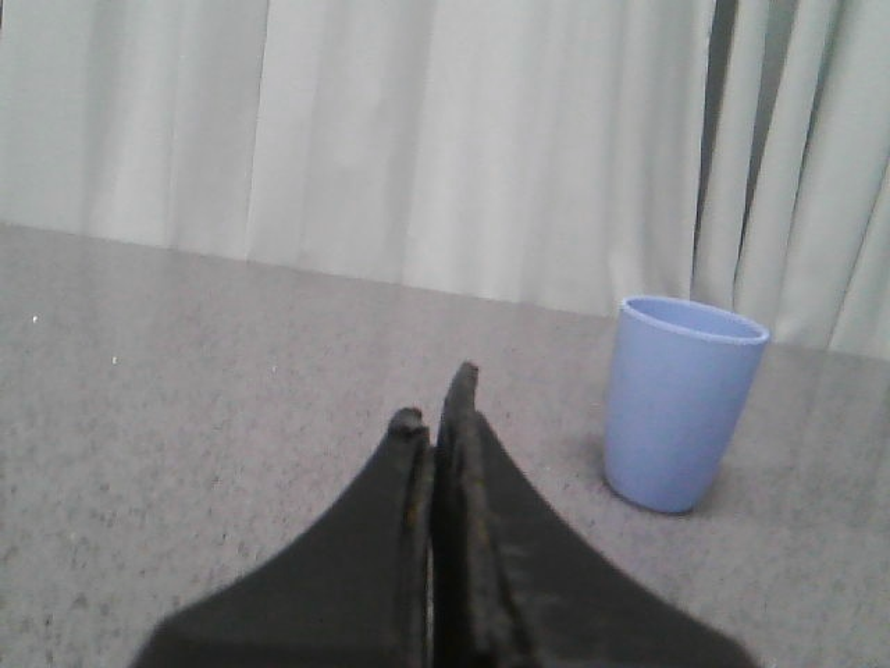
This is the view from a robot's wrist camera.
Looking through the camera, the cup near <687, 355> is about 13.7 inches away.
Measured end to end, the cup near <687, 355> is approximately 4.9 inches.
